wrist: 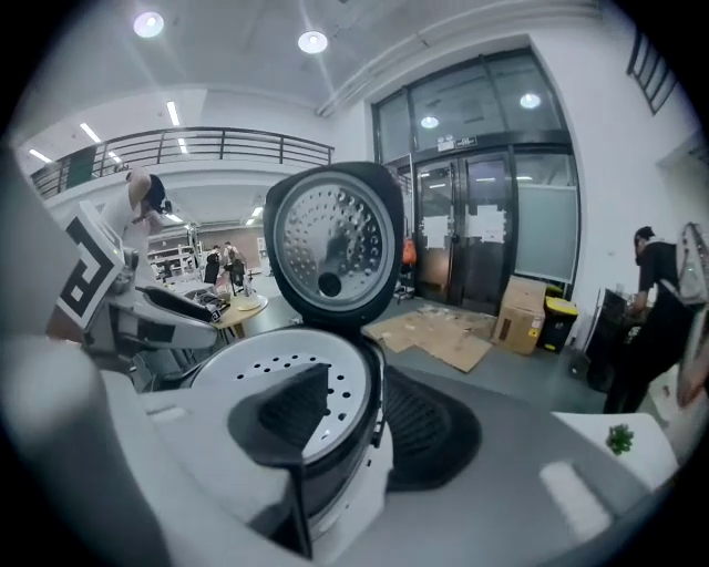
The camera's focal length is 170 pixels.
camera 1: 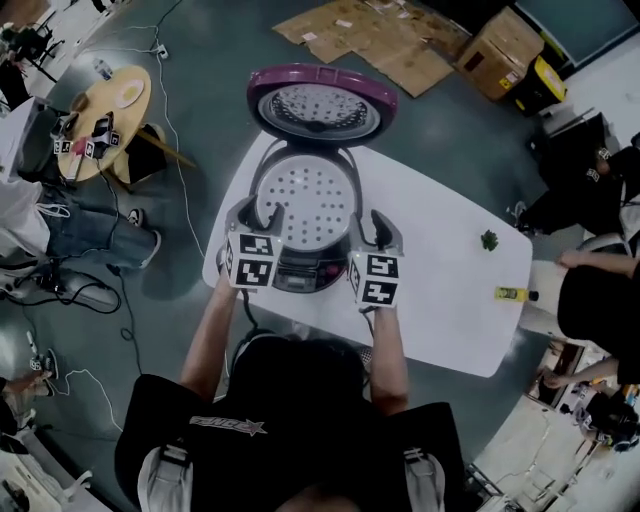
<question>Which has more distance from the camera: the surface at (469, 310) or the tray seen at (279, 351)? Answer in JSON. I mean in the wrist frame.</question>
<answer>{"estimate": "surface at (469, 310)"}</answer>
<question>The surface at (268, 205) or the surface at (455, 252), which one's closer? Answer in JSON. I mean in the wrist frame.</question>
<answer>{"estimate": "surface at (268, 205)"}</answer>
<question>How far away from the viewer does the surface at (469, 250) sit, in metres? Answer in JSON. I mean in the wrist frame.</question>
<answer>{"estimate_m": 2.29}</answer>
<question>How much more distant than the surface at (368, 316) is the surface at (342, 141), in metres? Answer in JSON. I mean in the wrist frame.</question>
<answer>{"estimate_m": 3.05}</answer>
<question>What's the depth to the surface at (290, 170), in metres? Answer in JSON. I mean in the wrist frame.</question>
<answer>{"estimate_m": 2.90}</answer>
